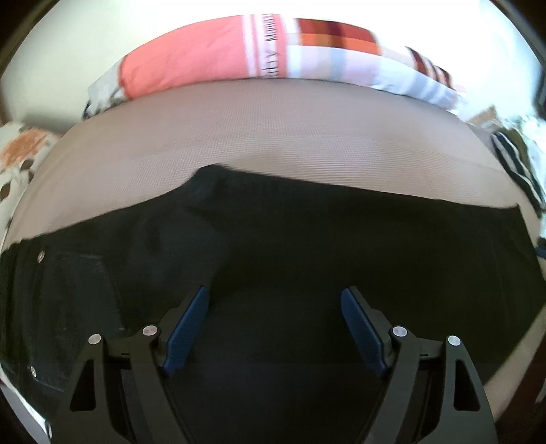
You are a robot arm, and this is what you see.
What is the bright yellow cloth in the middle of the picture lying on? The cloth is black, not yellow; it's on a beige surface.
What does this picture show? A black piece of fabric is spread over a beige padded surface, with a colourful patterned roll behind it and two dark gripper fingers with blue parts in front.
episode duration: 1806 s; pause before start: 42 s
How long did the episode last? 1806 s
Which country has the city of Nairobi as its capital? Kenya
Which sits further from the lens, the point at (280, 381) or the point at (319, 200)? The point at (319, 200)
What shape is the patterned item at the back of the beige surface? It is long and rounded, like a bolster or roll.
